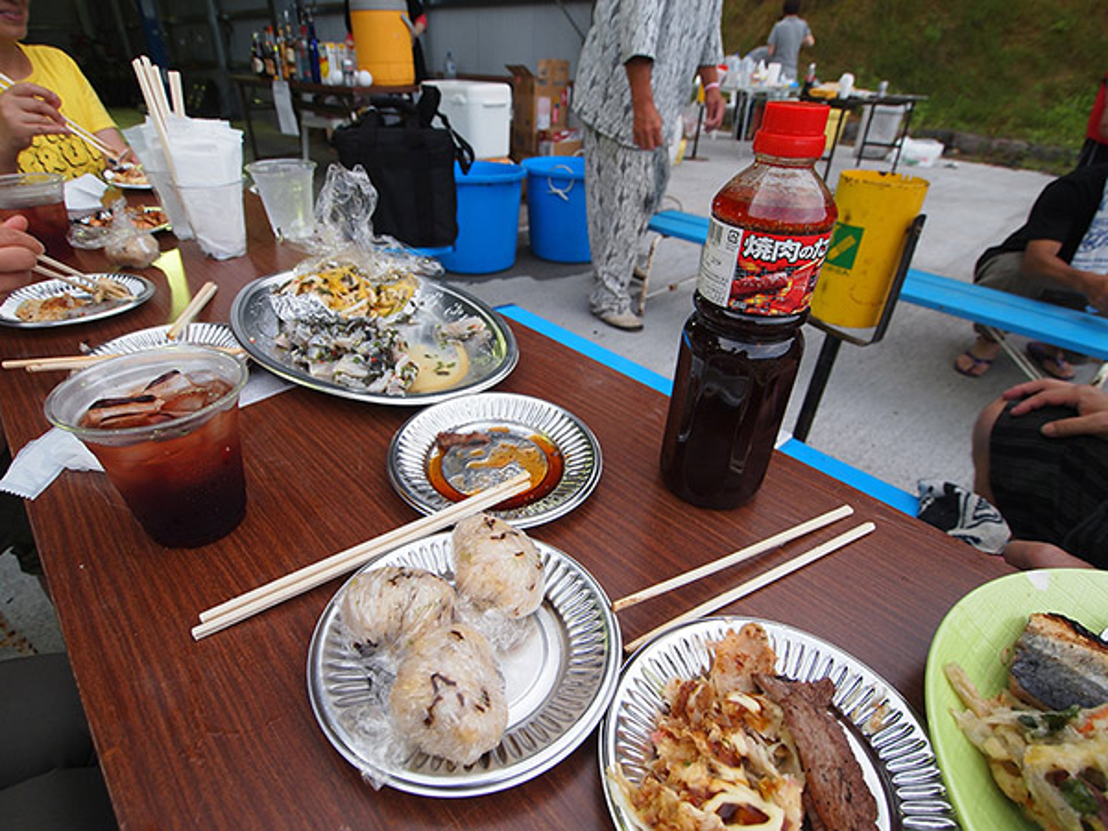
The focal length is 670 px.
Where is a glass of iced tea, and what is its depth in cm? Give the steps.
Location: (165, 436)
Edges: (109, 359), (229, 530)
Apparent size = sqrt((229 - 109)^2 + (530 - 359)^2) = 209 px
True size: about 10.8 cm
Depth = focal length * true size / apparent size = 670 * 10.8 / 209 = 34.6 cm
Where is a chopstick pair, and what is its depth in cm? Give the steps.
Location: (351, 558)
Edges: (192, 628), (529, 477)
Apparent size = sqrt((529 - 192)^2 + (628 - 477)^2) = 369 px
True size: about 18.4 cm
Depth = focal length * true size / apparent size = 670 * 18.4 / 369 = 33.4 cm
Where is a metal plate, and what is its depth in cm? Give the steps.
Location: (530, 674)
Edges: (316, 719), (619, 652)
Apparent size = sqrt((619 - 316)^2 + (719 - 652)^2) = 310 px
True size: about 13.7 cm
Depth = focal length * true size / apparent size = 670 * 13.7 / 310 = 29.6 cm
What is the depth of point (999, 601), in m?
0.329
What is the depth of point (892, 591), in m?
0.364
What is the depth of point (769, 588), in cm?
36.3
